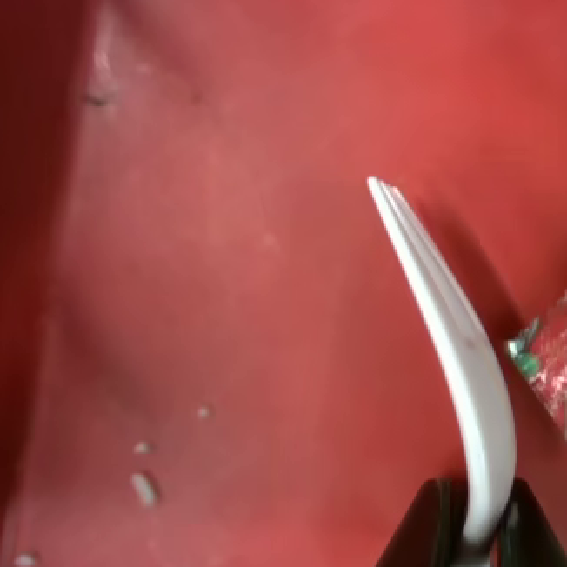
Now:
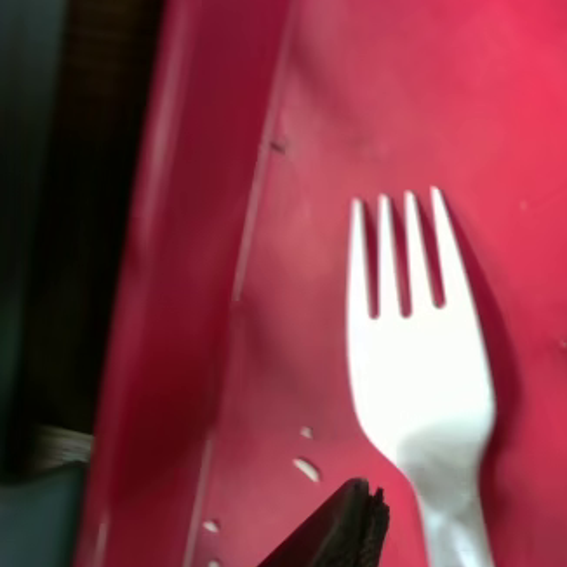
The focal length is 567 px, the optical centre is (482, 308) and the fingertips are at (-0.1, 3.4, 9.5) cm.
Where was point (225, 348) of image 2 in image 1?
[36, 348]
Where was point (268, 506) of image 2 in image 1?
[97, 533]
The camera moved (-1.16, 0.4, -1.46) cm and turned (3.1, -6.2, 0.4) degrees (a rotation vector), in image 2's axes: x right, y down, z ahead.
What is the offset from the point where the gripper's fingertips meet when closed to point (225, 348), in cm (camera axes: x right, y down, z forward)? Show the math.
In image 1: (36, 348)
Lens distortion: small
With the camera's turn undone = (36, 348) rotated by (-3.1, 6.2, -0.4) degrees = (126, 378)
Shift in x = 126 - 225 = -99 px
Pixels from centre = 126 - 482 = -356 px
Depth = (focal length * move right - pixels from centre * move ahead) / shift = (567 * (-1.16) - (-356) * (-1.46)) / (-99) = (-657.72 - 519.76) / (-99) = -1177.48 / (-99) = 11.9 cm
Right of the camera = (x - centre x) * depth / focal length = (225 - 482) * 11.9 / 567 = -5.4 cm
Down from the camera = (y - centre y) * depth / focal length = (348 - 308) * 11.9 / 567 = 0.8 cm
Offset = (right, down, depth) - fingertips = (-5.4, 0.8, 11.9) - (-0.1, 3.4, 9.5) = (-5.3, -2.6, 2.4) cm
Between the fingers? no
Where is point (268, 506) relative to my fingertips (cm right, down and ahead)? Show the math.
In image 1: (97, 533)
Lens distortion: small
With the camera's turn undone = (97, 533) rotated by (-3.1, 6.2, -0.4) degrees = (175, 556)
Shift in x = 175 - 268 = -93 px
Pixels from centre = 175 - 482 = -307 px
Depth = (focal length * move right - pixels from centre * move ahead) / shift = (567 * (-1.16) - (-307) * (-1.46)) / (-93) = (-657.72 - 448.22) / (-93) = -1105.94 / (-93) = 11.9 cm
Right of the camera = (x - centre x) * depth / focal length = (268 - 482) * 11.9 / 567 = -4.5 cm
Down from the camera = (y - centre y) * depth / focal length = (506 - 308) * 11.9 / 567 = 4.2 cm
Offset = (right, down, depth) - fingertips = (-4.5, 4.2, 11.9) - (-0.1, 3.4, 9.5) = (-4.4, 0.8, 2.4) cm
Between the fingers? no
